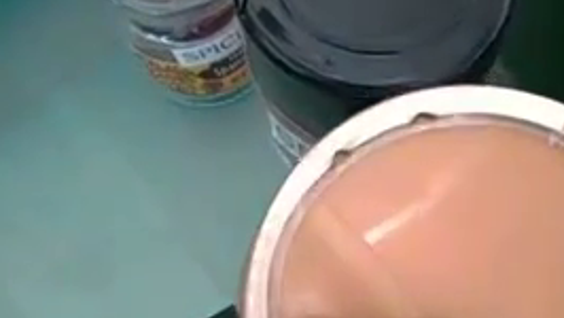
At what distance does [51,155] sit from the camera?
0.217 m

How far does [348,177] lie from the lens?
0.087 m

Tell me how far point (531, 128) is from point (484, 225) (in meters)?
0.014

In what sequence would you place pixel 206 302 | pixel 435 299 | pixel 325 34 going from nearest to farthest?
pixel 435 299 → pixel 325 34 → pixel 206 302

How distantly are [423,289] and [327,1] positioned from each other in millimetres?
46

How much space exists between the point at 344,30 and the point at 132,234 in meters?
0.123

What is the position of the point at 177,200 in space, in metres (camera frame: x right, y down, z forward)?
(-0.030, 0.012, 0.208)

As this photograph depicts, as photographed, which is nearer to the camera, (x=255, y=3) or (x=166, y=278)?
(x=255, y=3)

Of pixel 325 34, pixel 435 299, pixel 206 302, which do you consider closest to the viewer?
pixel 435 299

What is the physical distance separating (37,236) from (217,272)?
5.3 centimetres

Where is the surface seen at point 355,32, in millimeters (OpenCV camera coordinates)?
(11, -18, 101)

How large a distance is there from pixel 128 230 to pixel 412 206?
0.137 m

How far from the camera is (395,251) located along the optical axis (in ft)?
0.270

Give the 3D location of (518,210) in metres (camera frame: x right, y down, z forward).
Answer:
(0.029, 0.006, 0.081)

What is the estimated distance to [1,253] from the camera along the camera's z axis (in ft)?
0.684

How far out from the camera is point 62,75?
0.226m

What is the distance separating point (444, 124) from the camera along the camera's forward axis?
0.087 metres

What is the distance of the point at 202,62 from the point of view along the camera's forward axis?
0.195 metres

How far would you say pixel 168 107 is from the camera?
0.719 feet

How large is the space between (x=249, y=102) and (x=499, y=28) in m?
0.123

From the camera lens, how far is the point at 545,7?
15.8 centimetres

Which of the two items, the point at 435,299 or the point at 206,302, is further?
the point at 206,302

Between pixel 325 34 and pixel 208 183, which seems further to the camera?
pixel 208 183
